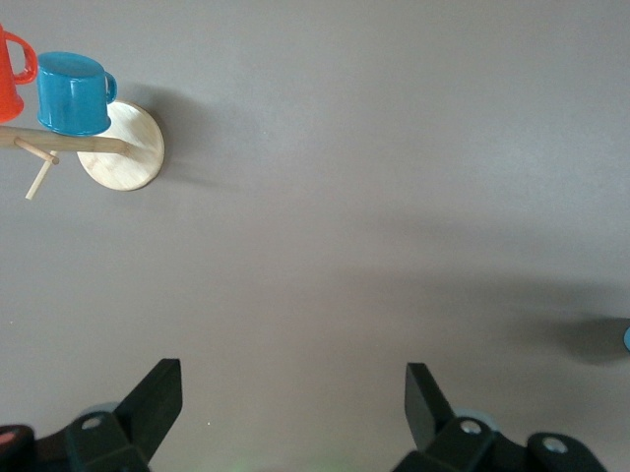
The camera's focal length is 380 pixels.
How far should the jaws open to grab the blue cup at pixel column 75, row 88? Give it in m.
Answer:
0.08 metres.
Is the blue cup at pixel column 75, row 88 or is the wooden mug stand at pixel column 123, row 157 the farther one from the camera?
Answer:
The wooden mug stand.
